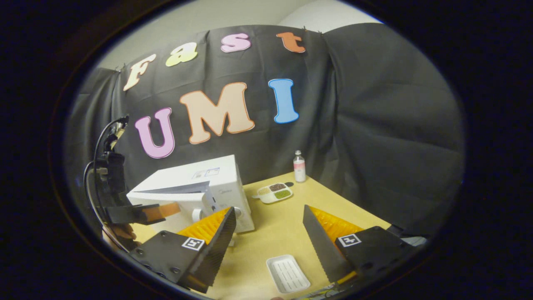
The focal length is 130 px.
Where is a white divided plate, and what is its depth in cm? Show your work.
Pixel: (275, 192)
Edges: (257, 198), (290, 188)
Span in the image = sqrt((290 - 257)^2 + (198 - 188)^2) = 34 px
Real span: about 17.5 cm
Depth = focal length * real span / span in the image = 130 * 17.5 / 34 = 66.9 cm
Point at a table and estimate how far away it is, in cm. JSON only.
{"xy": [275, 237], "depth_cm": 36.7}
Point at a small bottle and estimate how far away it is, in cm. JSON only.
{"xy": [299, 166], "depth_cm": 67.6}
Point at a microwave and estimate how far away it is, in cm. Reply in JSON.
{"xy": [195, 179], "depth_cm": 36.4}
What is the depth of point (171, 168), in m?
0.527
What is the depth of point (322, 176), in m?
0.953
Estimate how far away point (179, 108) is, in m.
0.564
